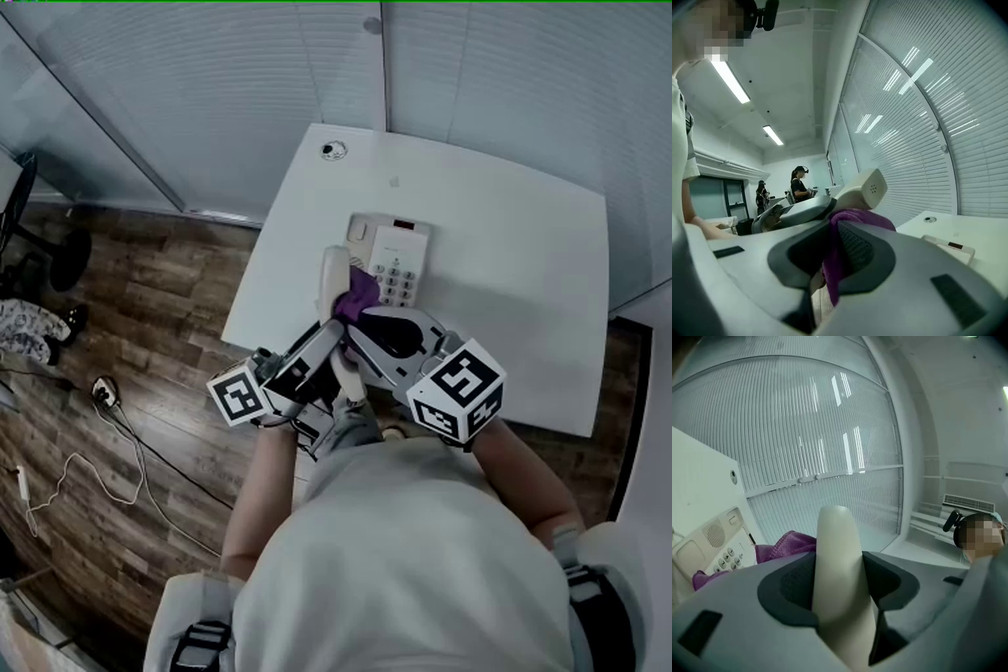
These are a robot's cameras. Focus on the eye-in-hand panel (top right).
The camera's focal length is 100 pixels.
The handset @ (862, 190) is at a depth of 0.11 m.
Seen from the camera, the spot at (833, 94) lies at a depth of 1.71 m.
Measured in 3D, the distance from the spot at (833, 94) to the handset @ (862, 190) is 2.20 m.
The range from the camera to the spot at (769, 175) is 4.09 m.
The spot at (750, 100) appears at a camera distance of 1.58 m.
